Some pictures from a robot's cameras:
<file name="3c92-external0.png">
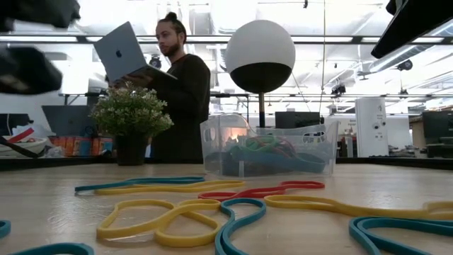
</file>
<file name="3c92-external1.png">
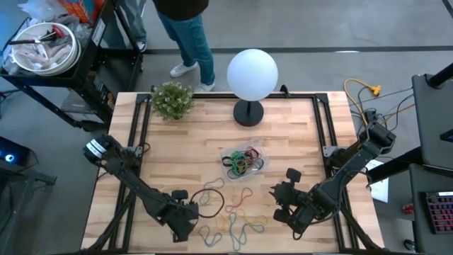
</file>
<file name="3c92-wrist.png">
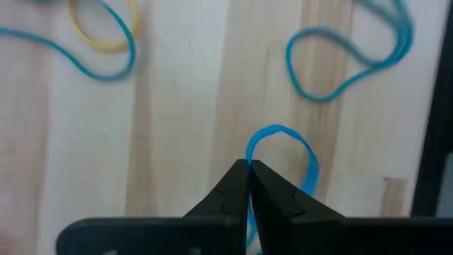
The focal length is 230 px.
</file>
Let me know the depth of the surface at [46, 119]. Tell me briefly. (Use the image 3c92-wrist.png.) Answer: It's 12.2 centimetres away.
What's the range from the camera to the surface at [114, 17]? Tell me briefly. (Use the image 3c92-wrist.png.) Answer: Approximately 12.2 centimetres.
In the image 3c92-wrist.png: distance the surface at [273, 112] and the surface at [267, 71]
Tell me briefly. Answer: It's about 2.4 centimetres.
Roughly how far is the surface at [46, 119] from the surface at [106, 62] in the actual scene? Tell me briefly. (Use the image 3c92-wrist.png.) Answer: approx 4.5 centimetres
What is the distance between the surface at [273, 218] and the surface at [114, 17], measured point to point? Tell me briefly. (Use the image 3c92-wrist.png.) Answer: 12.6 centimetres or so.
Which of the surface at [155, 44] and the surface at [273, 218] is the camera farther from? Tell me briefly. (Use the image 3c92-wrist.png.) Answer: the surface at [155, 44]
